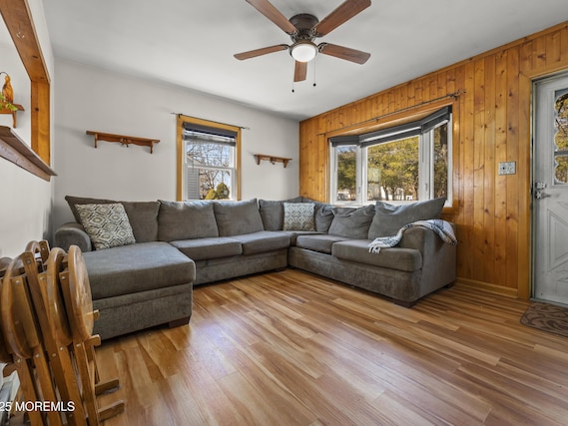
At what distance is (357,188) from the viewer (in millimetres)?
4341

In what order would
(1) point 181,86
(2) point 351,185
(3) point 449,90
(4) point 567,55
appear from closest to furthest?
(4) point 567,55 → (3) point 449,90 → (1) point 181,86 → (2) point 351,185

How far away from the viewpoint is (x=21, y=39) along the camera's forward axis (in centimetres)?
184

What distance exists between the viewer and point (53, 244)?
253 cm

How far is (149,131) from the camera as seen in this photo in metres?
3.54

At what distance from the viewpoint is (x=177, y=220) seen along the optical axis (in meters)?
3.34

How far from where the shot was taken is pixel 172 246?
273 centimetres

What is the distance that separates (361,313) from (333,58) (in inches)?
103

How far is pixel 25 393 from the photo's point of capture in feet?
3.13

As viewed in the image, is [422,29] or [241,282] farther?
[241,282]

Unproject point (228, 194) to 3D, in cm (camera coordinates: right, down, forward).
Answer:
(-90, -31, 432)

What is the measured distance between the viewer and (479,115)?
275 centimetres

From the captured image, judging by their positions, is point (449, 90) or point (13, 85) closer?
point (13, 85)

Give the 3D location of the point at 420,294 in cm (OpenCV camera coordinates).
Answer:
(125, 75, 233)

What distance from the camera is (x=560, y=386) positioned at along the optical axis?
4.16ft

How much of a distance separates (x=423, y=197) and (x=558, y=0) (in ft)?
6.81

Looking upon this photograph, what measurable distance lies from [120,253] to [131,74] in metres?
2.37

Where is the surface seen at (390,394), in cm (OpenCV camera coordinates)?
(53, 89, 126)

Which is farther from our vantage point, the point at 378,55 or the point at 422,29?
the point at 378,55

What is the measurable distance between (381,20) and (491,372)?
2.68 metres

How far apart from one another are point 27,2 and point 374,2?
2299mm

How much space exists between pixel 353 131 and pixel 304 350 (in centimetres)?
350

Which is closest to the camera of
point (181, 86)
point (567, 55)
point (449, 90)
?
point (567, 55)
